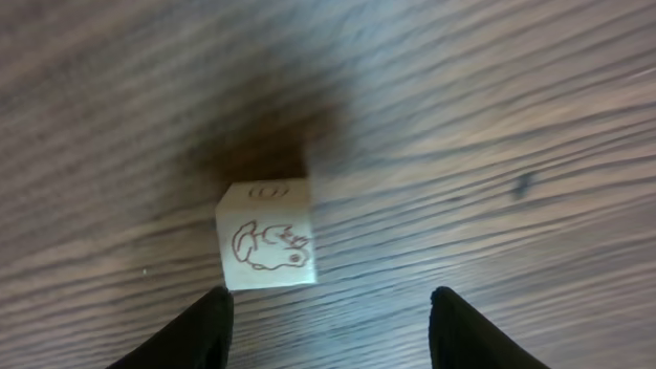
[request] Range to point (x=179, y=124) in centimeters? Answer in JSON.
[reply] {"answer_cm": 12.7}
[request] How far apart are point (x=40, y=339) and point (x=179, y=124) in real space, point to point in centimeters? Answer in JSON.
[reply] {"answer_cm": 11.8}
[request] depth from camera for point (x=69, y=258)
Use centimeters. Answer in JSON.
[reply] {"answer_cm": 13.9}
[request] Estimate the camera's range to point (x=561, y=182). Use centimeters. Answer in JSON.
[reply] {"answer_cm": 14.1}
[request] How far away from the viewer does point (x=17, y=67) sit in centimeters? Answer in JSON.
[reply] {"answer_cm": 11.9}
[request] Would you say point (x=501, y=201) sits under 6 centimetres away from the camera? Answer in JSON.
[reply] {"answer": false}
